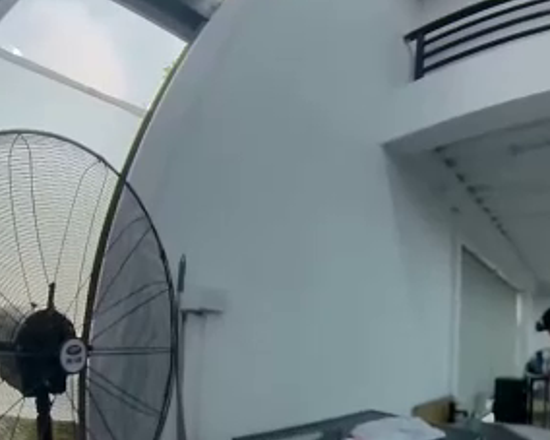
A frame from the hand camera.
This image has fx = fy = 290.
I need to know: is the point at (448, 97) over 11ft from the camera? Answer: no
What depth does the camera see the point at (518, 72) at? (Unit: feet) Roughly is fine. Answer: Its depth is about 4ft.
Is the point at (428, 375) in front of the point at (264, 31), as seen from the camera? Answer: no
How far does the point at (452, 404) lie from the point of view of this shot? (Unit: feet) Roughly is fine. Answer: The point at (452, 404) sits about 5ft away.
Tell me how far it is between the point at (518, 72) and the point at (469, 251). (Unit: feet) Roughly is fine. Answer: roughly 7ft
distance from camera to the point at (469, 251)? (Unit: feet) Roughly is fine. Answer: Roughly 9ft.
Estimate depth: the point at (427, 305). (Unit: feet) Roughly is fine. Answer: Somewhere near 6ft.
